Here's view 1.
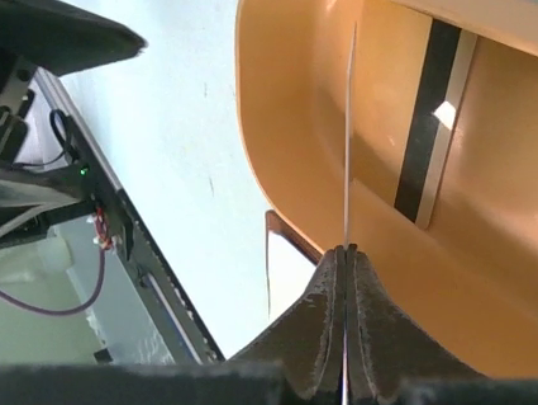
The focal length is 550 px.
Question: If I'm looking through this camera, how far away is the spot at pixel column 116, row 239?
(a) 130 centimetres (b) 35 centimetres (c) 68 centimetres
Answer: (c)

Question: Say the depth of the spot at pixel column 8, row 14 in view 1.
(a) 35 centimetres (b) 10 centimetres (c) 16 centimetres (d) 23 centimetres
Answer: (d)

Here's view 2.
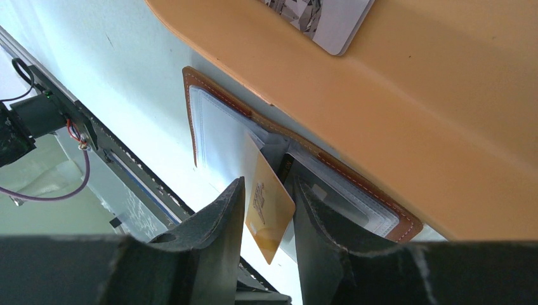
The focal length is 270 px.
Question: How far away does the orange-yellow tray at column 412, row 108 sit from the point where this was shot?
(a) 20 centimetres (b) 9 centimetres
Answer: (b)

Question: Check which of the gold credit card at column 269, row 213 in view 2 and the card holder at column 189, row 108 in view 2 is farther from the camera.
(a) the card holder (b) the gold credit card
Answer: (a)

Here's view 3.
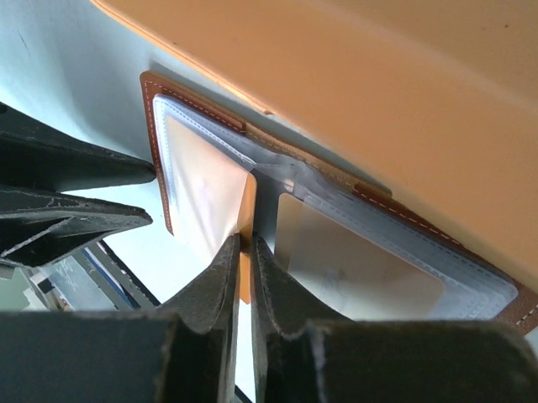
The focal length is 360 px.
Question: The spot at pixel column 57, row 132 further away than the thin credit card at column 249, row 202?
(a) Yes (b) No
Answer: (a)

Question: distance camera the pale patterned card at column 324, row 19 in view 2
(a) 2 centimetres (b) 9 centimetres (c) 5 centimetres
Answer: (b)

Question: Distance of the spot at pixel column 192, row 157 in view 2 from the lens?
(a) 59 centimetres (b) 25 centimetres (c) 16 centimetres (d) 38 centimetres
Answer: (b)

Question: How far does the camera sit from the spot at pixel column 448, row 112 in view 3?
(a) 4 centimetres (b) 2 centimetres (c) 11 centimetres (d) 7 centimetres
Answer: (d)

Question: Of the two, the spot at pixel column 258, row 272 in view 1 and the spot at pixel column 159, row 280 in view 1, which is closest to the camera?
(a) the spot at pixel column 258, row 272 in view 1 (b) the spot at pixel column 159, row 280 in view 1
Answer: (a)

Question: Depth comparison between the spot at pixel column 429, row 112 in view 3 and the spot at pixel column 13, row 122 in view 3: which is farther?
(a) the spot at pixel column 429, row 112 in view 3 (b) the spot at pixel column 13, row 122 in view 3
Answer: (b)

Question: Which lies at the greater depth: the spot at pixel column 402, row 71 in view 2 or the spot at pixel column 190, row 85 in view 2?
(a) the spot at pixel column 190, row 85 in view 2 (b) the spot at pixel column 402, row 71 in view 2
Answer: (a)

